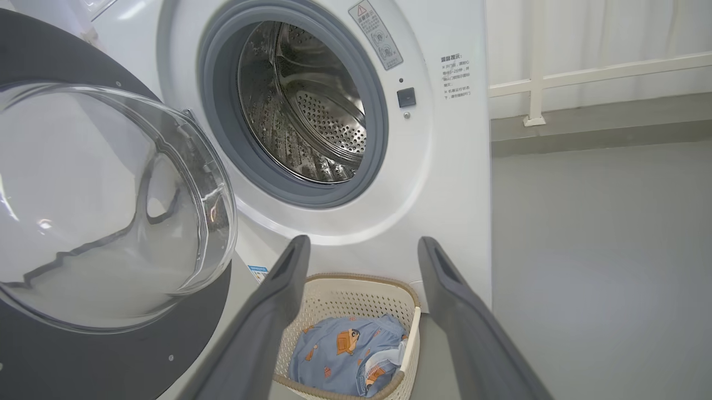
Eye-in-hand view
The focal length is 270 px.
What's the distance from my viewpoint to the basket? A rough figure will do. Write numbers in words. Five hundred seventy-nine millimetres
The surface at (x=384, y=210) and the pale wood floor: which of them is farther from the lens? Not found
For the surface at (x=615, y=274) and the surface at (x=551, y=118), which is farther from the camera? The surface at (x=551, y=118)
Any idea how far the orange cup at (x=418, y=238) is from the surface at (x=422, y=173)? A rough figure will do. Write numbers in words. No orange cup visible
